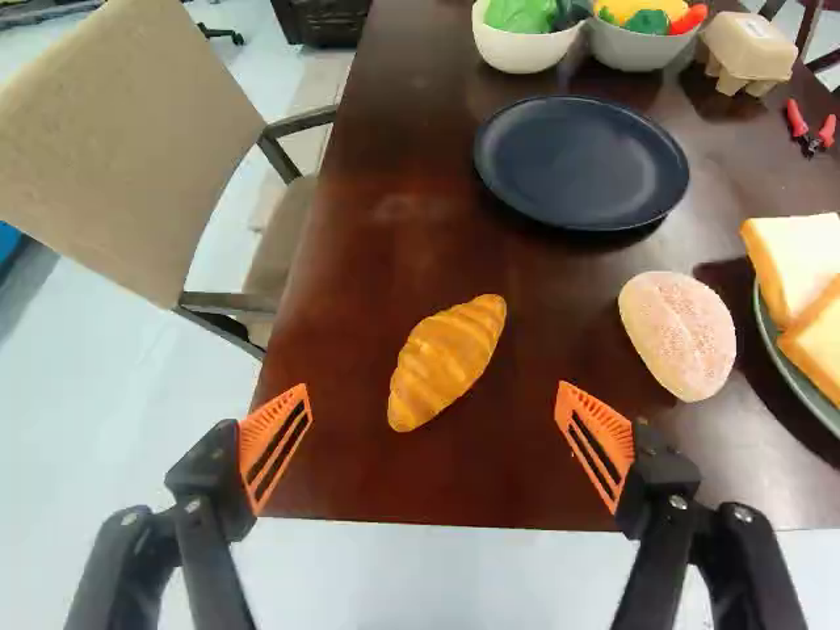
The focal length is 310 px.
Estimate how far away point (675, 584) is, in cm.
7.8
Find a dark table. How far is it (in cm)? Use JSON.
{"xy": [393, 210], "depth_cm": 37.1}
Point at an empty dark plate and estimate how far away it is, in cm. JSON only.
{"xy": [582, 159], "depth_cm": 39.8}
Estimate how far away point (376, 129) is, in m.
0.443
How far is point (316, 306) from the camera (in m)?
0.313
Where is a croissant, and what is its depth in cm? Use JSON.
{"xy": [449, 364], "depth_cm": 23.9}
